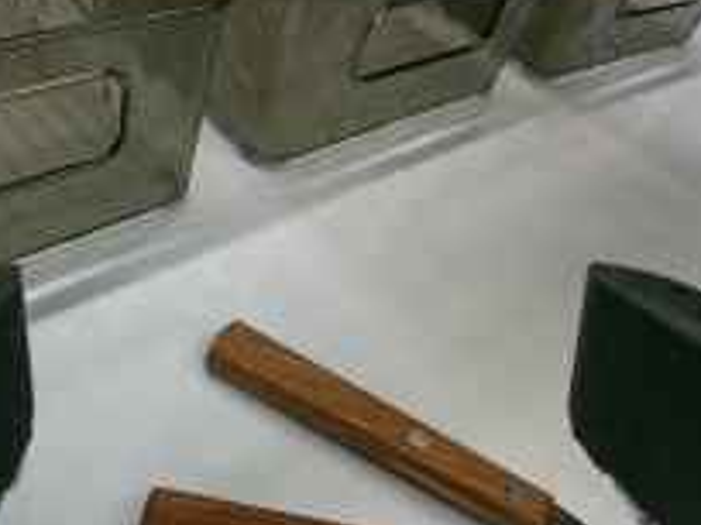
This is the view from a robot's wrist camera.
Distance of pixel (613, 176) from the lens? Measure in meters. Return JSON. Answer: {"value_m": 0.35}
Pixel (616, 337) and pixel (414, 73): distance? Measure in meters. Return JSON. Answer: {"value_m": 0.23}
From the viewpoint of this shot, is pixel (414, 94) under 0.2 meters away? Return JSON. Answer: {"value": false}
Camera distance of pixel (414, 73)? Measure in meters. Return JSON. Answer: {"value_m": 0.31}
Quick one: depth of pixel (348, 176)? Measure in meters. Return JSON. Answer: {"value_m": 0.29}
how far away is pixel (613, 176) from pixel (414, 94)
Measure in meters. Return JSON. Answer: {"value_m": 0.10}
